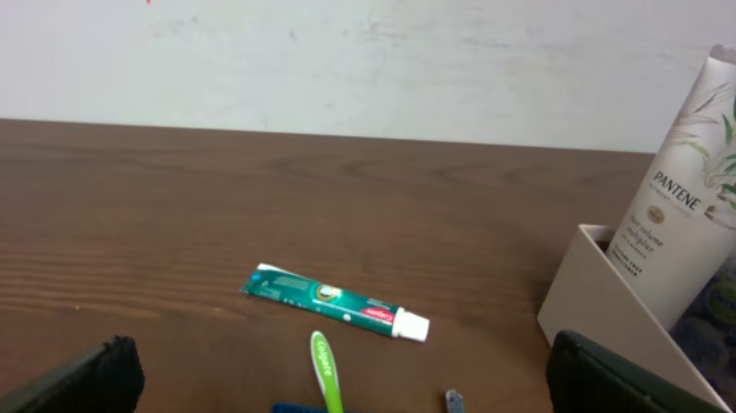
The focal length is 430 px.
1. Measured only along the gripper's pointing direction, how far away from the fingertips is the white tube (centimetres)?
12.6 centimetres
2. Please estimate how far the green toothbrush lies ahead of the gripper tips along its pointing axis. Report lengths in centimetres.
13.9 centimetres
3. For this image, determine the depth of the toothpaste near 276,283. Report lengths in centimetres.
33.6 centimetres
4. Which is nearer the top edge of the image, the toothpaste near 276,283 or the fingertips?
the toothpaste near 276,283
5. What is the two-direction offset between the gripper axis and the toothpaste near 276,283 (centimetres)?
left 4.5 centimetres, down 13.1 centimetres
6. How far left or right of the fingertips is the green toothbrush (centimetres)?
left 0.8 centimetres
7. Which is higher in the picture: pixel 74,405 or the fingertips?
the fingertips
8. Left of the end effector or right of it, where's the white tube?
right
